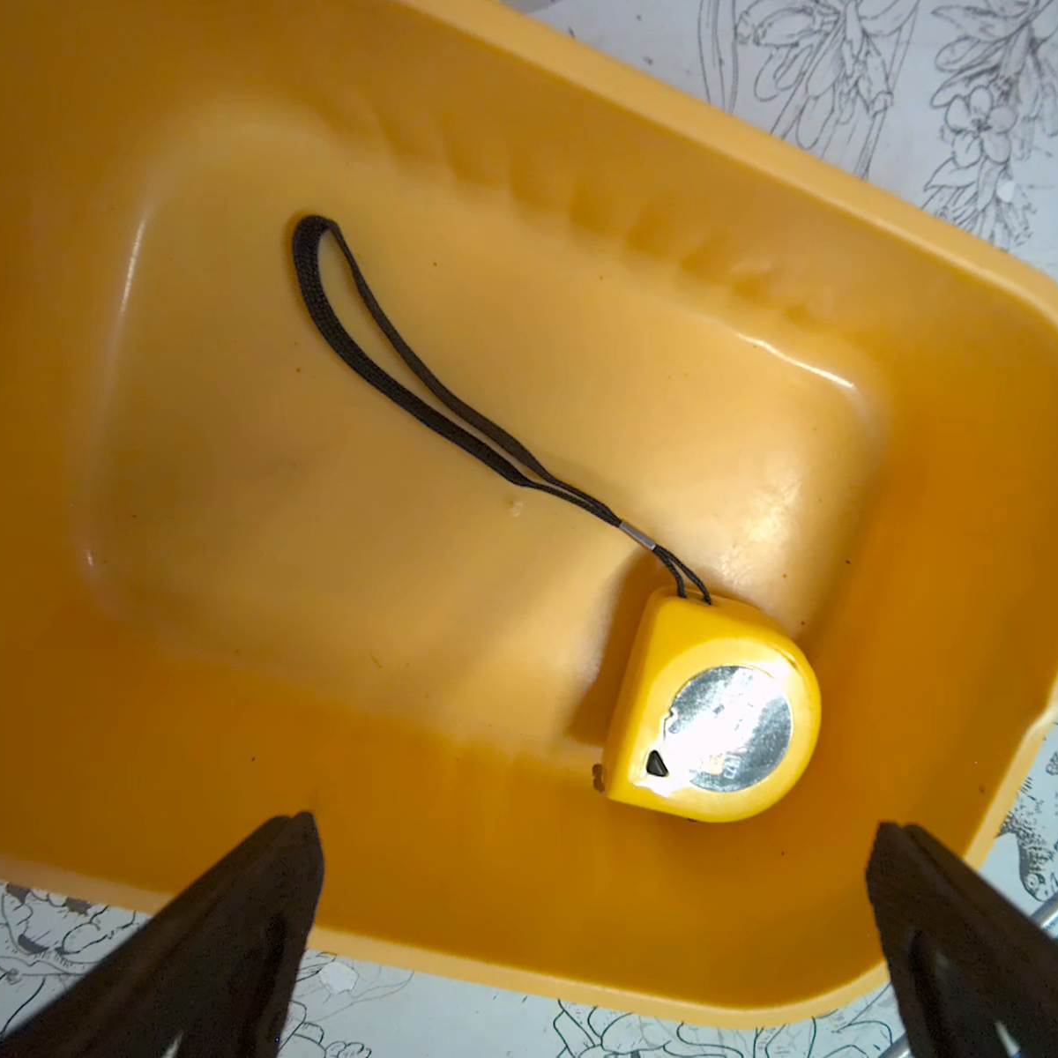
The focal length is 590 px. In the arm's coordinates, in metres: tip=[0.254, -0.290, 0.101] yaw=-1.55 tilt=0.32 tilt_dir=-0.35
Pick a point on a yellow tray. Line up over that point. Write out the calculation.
Yellow tray: at (164, 600)
Going straight down, the gripper lands at: (570, 645)
Offset right in the image: about -0.112 m
Offset up in the image: about 0.018 m
Image right, in the arm's axes = (cos(yaw), sin(yaw)) = (cos(-1.55), sin(-1.55)) = (0.021, -1.000)
Image up, in the arm's axes = (-sin(yaw), cos(yaw)) = (1.000, 0.021)
Move = offset right * image right + offset up * image up = -0.112 * (0.021, -1.000) + 0.018 * (1.000, 0.021) = (0.016, 0.112) m
Target = tip + move = (0.254, -0.290) + (0.016, 0.112) = (0.270, -0.178) m
Distance to move = sqrt(0.016^2 + 0.112^2) = 0.113 m
Lined up already (within 0.02 m)? 0.113 >= 0.02, so no
